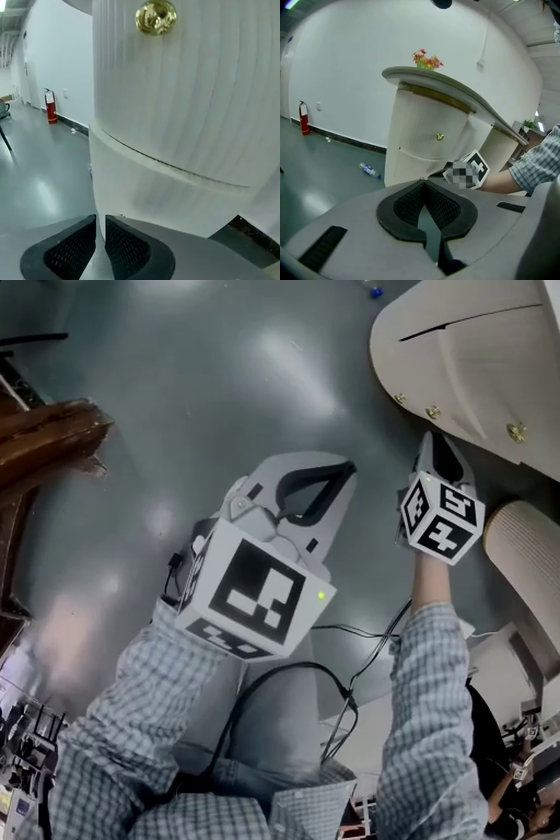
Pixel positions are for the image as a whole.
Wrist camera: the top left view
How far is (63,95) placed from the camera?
1.219 metres

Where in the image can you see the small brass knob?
[156,16]

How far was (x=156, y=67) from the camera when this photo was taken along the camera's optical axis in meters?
0.081

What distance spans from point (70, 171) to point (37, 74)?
83.10 inches

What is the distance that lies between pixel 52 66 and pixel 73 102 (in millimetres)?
706

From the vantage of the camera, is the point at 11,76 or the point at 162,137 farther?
the point at 11,76

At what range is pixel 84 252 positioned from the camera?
6.3cm

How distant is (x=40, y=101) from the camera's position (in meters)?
1.764

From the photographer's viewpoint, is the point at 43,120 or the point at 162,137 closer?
the point at 162,137

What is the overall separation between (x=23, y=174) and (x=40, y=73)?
1821 millimetres

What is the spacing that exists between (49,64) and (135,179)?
6.286ft

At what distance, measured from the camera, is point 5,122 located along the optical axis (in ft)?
4.248

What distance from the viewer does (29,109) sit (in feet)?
6.680

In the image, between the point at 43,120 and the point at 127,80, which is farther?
the point at 43,120

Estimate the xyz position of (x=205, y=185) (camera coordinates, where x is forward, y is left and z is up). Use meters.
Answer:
(0.095, -0.056, -0.034)

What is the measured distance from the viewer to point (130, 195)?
5.07 inches

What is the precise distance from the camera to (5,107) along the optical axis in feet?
4.907

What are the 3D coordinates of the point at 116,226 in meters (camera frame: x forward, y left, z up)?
(0.080, 0.015, -0.069)
